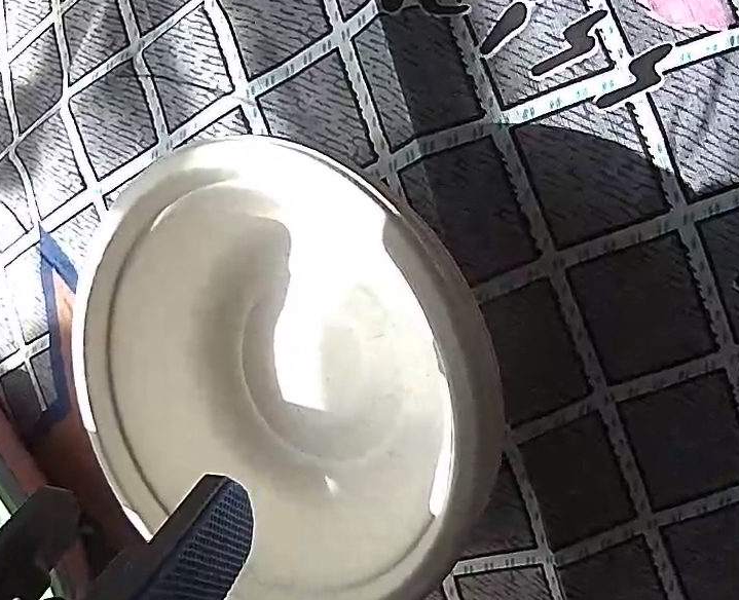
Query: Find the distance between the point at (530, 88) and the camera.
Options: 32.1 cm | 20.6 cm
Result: 20.6 cm
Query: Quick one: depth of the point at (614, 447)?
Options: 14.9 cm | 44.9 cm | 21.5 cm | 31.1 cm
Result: 21.5 cm
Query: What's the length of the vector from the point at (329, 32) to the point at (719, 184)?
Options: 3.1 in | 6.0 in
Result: 6.0 in
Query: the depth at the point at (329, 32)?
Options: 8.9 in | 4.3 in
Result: 8.9 in
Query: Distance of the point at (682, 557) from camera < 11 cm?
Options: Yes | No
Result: No
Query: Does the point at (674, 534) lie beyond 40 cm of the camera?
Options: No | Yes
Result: No
